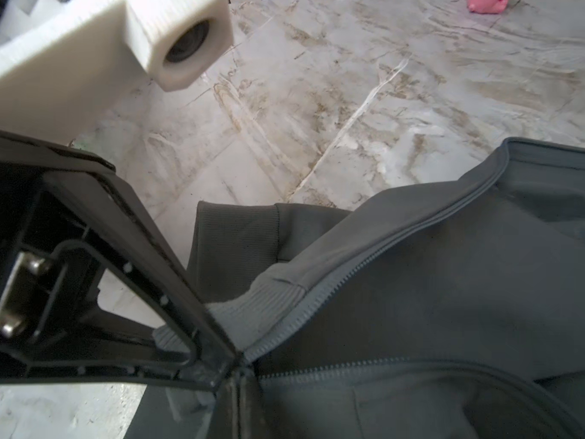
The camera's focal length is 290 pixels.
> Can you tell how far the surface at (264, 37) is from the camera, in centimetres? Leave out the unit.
36.2
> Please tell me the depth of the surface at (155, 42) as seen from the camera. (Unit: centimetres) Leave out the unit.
7.5
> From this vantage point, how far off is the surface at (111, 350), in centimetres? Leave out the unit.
8.7
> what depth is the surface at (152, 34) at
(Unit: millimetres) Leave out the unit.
74
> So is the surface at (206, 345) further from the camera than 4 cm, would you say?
Yep
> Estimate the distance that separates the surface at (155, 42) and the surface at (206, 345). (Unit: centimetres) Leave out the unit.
8.9
